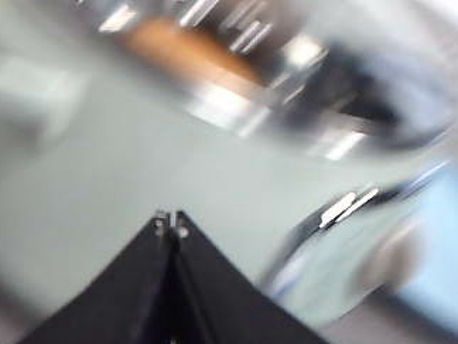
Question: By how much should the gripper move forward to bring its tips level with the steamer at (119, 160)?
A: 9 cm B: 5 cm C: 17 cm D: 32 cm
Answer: A: 9 cm

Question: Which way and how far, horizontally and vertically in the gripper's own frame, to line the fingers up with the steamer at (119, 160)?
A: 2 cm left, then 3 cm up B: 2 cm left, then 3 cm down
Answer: B: 2 cm left, then 3 cm down

